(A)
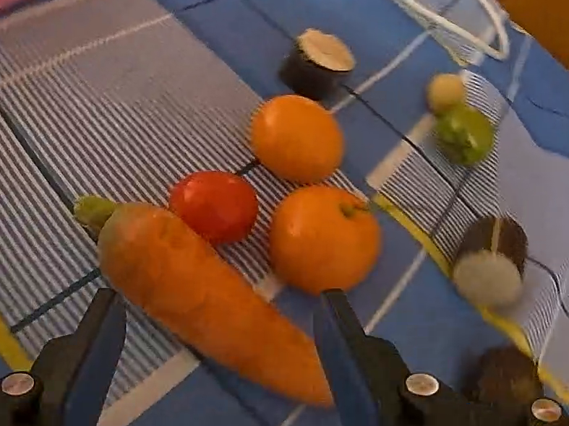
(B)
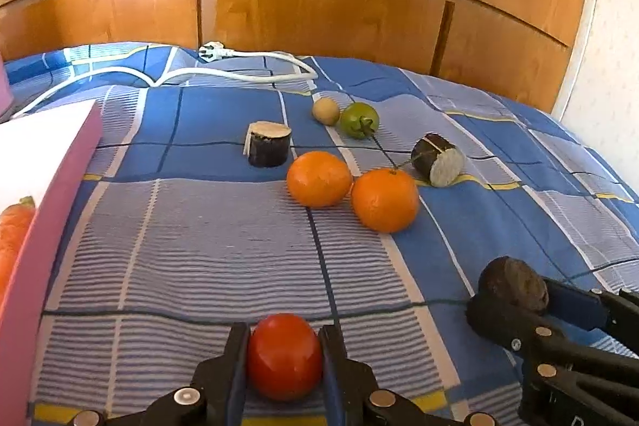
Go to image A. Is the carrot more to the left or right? Left
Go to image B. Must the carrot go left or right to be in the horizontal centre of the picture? Right
